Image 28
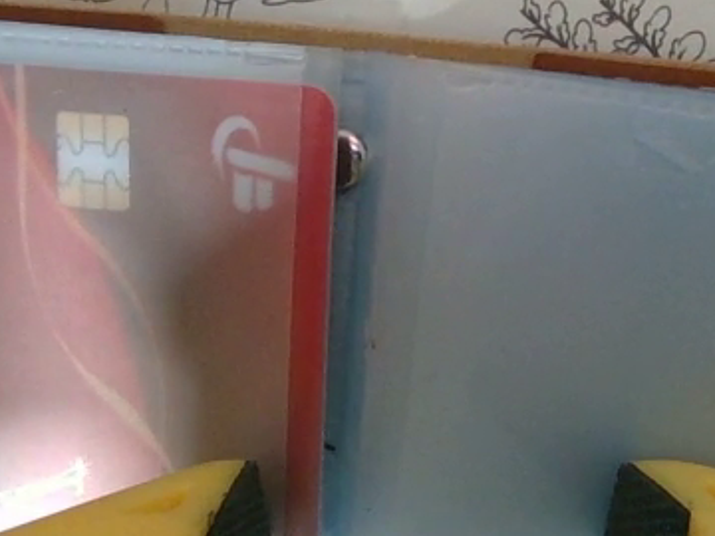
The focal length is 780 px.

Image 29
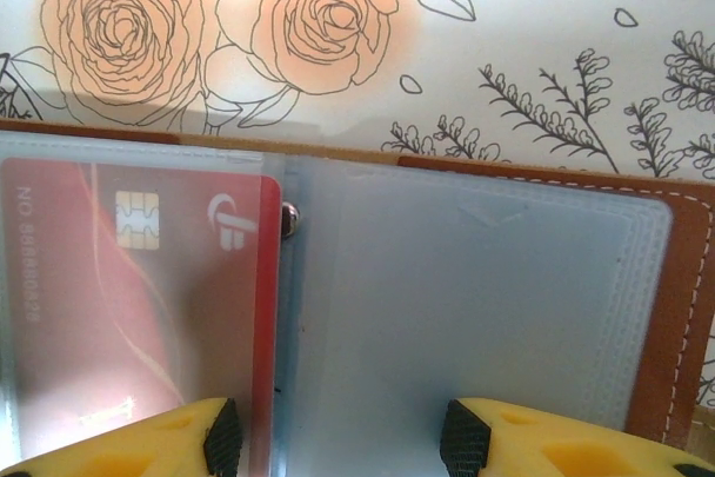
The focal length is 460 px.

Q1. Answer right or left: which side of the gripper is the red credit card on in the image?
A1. left

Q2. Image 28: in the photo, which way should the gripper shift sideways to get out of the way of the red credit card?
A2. right

